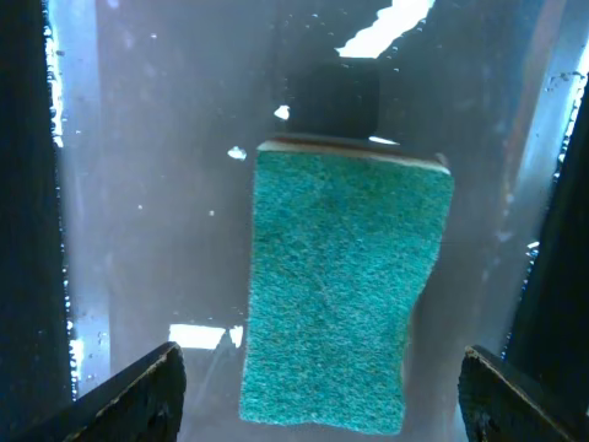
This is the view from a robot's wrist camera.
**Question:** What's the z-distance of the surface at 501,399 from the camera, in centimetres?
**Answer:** Roughly 7.2 centimetres.

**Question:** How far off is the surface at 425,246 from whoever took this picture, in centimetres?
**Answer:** Roughly 11.1 centimetres.

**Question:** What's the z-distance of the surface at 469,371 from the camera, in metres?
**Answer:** Roughly 0.087 metres.

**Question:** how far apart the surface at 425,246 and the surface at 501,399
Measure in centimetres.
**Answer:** Roughly 4.7 centimetres.

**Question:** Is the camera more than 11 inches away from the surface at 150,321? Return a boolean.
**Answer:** False

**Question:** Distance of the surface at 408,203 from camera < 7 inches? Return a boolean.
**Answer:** True

